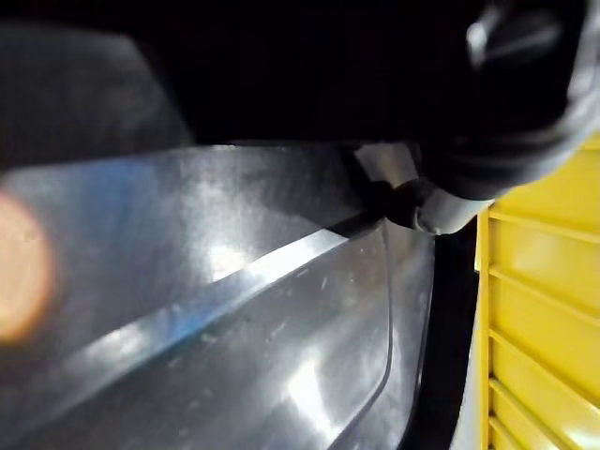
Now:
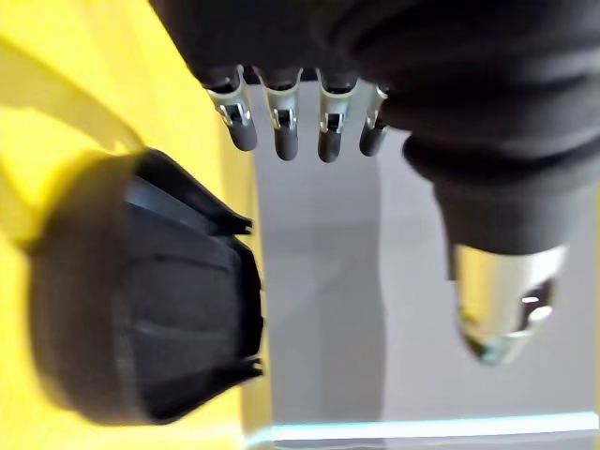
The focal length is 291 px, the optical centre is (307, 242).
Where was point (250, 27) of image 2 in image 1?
on the gripper
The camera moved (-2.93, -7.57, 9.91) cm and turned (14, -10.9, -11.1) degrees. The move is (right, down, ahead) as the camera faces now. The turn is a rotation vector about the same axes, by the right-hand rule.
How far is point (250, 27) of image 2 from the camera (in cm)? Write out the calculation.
Match in image 1: it moves with the camera, so can't triangulate
Depth by eye ≈ 6.5 cm
